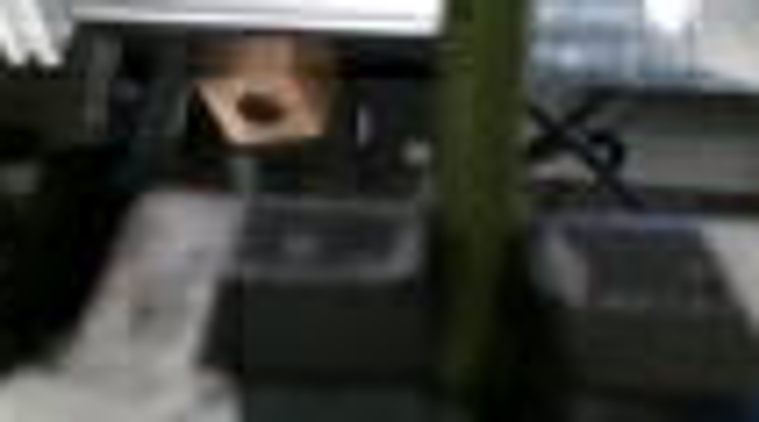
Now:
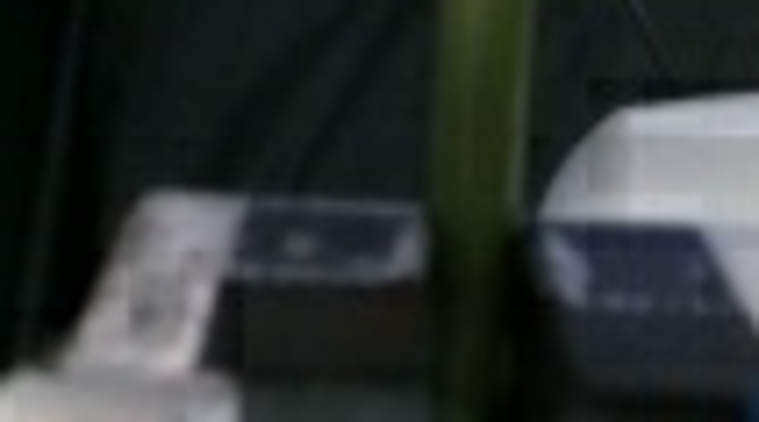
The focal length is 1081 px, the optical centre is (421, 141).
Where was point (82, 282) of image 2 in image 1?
out of view
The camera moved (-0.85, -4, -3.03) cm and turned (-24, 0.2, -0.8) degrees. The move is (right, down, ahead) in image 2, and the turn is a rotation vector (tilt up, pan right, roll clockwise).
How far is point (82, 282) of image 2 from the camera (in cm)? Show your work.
Same point in image 1: out of view, so can't triangulate
Estimated depth: about 100.6 cm
